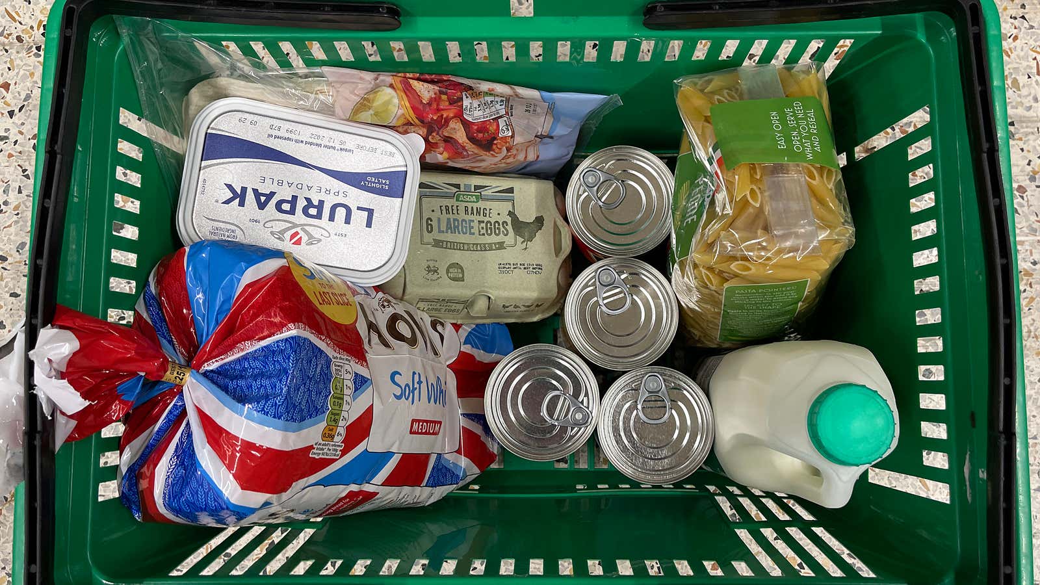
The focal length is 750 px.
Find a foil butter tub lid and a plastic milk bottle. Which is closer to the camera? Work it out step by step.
Foil butter tub lid: at (299, 188), depth ~ 51.5 cm
Plastic milk bottle: at (801, 416), depth ~ 42.2 cm
Compare the depths: 42.2 < 51.5
Closer: plastic milk bottle
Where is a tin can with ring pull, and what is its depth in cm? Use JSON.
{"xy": [655, 426], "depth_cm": 51.3}
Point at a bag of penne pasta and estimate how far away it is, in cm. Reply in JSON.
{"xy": [754, 202], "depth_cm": 45.0}
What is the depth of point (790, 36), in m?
0.49
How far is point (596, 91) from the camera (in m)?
0.55
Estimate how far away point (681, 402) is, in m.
0.51
